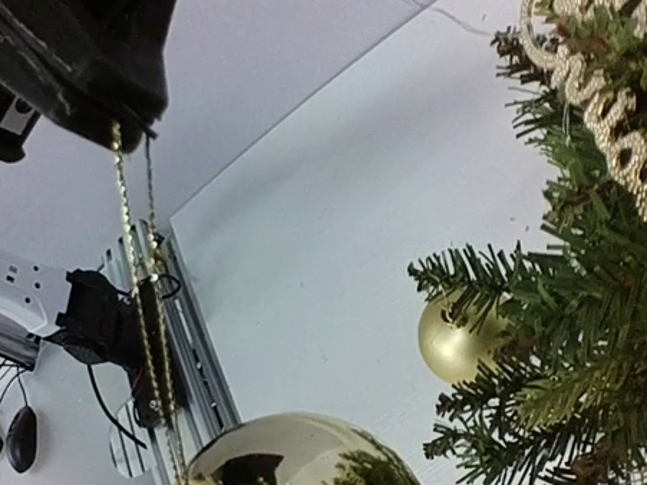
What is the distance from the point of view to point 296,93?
0.65 meters

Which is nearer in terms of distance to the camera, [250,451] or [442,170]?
[250,451]

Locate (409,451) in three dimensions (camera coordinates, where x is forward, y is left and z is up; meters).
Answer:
(0.379, -0.073, -0.171)

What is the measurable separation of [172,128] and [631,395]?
0.60 meters

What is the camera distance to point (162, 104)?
65mm

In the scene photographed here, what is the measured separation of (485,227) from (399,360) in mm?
146

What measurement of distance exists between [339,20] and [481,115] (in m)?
0.23

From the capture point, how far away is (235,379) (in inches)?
19.72

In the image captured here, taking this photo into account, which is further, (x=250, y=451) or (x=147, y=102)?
(x=250, y=451)

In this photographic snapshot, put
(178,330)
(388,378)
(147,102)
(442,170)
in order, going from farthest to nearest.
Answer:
1. (178,330)
2. (442,170)
3. (388,378)
4. (147,102)

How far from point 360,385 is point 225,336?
17.9cm

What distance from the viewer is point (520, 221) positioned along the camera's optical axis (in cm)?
42.7

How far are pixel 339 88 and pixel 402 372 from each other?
0.39 metres

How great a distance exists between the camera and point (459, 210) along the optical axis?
0.47 metres

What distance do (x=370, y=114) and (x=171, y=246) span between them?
12.66 inches

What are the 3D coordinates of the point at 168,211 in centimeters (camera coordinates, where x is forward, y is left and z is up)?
(68.7, 22.3, 4.6)

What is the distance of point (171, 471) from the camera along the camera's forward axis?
1.548ft

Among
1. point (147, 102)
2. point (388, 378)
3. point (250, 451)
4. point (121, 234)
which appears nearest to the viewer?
point (147, 102)

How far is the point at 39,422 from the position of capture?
0.63m

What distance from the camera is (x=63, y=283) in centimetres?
44.9

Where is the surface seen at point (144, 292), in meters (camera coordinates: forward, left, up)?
(0.607, 0.231, -0.063)

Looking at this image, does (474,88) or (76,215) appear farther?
(76,215)

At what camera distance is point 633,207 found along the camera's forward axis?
0.09 meters
